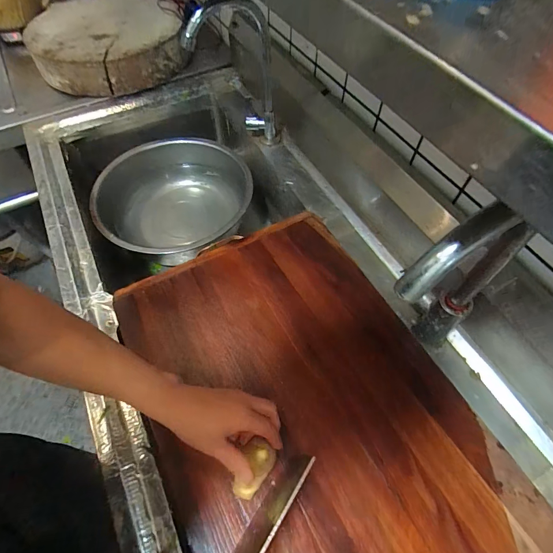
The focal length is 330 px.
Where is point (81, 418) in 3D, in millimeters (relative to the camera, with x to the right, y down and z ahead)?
(-657, 478, 1126)

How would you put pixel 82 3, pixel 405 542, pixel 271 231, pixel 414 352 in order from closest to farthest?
pixel 405 542 < pixel 414 352 < pixel 271 231 < pixel 82 3

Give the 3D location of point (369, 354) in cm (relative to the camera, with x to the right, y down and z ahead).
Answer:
(13.9, 11.5, 49.6)

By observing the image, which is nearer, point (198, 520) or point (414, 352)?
point (198, 520)

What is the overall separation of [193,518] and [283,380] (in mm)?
195

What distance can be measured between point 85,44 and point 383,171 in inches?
28.97

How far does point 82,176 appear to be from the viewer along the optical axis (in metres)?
0.801

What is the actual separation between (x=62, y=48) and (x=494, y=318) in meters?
1.031

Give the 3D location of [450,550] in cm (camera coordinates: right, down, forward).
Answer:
(19.3, 30.4, 37.0)

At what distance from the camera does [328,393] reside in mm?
469

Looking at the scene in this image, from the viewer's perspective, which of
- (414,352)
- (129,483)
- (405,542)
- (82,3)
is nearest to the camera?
(405,542)

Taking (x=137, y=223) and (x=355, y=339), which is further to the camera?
(x=137, y=223)

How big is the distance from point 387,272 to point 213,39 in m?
0.770

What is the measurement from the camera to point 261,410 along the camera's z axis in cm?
39.3

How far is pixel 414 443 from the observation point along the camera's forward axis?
1.420ft

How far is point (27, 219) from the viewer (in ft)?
4.081

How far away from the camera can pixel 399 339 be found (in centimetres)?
51.0

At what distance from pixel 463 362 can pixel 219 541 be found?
0.418 meters

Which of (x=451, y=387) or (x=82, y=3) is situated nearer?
(x=451, y=387)

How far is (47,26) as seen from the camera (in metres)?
0.780

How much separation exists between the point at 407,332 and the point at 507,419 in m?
0.178

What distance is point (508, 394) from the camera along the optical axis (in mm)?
492

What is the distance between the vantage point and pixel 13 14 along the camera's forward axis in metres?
0.848
